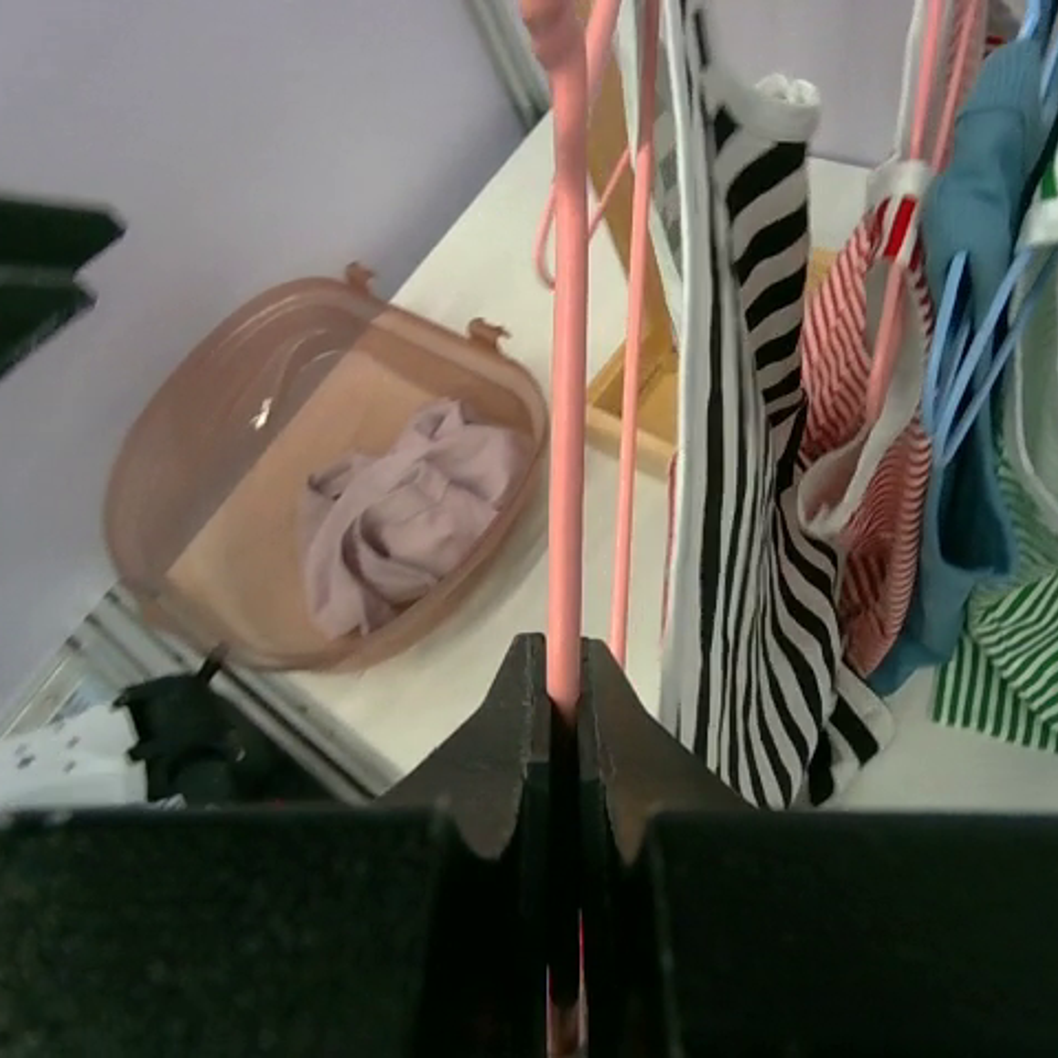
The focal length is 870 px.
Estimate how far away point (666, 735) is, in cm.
9.7
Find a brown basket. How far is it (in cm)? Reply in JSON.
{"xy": [314, 375], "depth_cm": 92.6}
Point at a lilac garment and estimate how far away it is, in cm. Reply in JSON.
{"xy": [393, 519], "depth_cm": 67.4}
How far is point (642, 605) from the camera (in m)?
0.695
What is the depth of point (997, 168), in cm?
25.2
